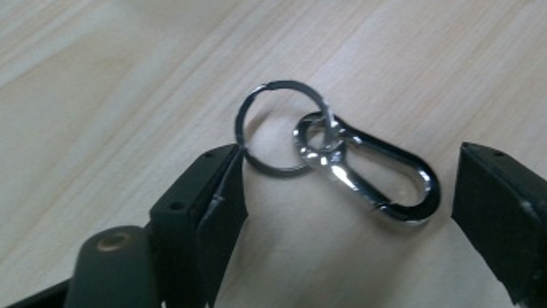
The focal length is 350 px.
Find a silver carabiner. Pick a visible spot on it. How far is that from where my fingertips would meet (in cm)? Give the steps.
Where the fingertips would meet: pixel (346, 168), depth ≈ 11.4 cm
Silver carabiner: pixel (326, 158), depth ≈ 11.3 cm
Ahead = object depth - fingertip depth = 11.3 - 11.4 = -0.1 cm
Right of the fingertips ≈ -0.6 cm
Down from the fingertips ≈ -0.3 cm
Total distance = √(ahead² + right² + down²) = √((-0.1)² + (-0.6)² + (-0.3)²) = 0.7 cm
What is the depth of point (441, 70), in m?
0.124
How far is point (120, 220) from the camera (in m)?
0.106
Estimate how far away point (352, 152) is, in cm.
11.5
